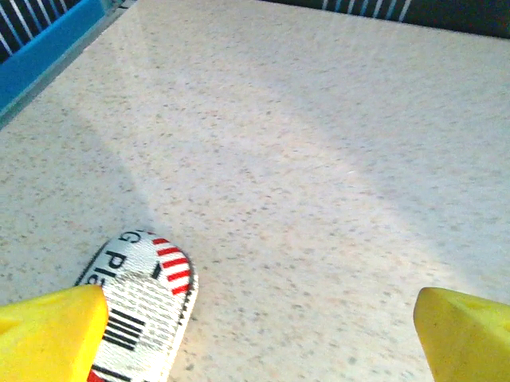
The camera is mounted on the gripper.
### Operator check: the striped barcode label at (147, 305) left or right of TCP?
Going by the photo, left.

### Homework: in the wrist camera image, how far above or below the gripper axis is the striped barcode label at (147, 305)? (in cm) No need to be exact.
5 cm down.

